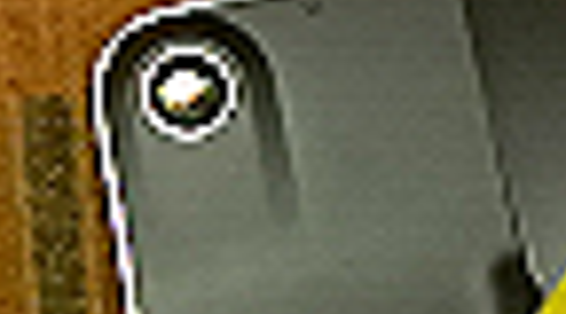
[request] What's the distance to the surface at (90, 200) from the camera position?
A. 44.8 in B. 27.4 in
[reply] B. 27.4 in
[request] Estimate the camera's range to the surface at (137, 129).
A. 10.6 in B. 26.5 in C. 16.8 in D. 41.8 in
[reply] C. 16.8 in
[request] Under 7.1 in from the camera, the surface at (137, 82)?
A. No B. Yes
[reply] A. No
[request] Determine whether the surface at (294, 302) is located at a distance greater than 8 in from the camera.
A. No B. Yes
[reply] B. Yes
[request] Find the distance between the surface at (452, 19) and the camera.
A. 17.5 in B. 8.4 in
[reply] A. 17.5 in
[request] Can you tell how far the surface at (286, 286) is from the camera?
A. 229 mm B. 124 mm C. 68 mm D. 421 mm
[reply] D. 421 mm
